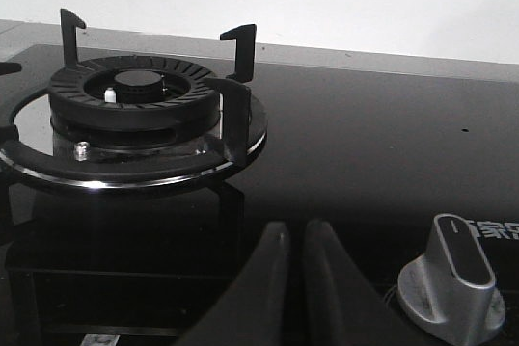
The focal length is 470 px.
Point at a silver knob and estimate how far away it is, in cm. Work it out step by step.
Position in the image: (448, 294)
Edges: (402, 307), (489, 264)
Span in the image = sqrt((489 - 402)**2 + (307 - 264)**2) = 97 px
Actual span ~ 3.9 cm
Distance from the camera = focal length * actual span / span in the image = 470 * 3.9 / 97 = 18.9 cm
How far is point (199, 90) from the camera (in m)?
0.32
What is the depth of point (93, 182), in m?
0.26
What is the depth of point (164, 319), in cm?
18.3
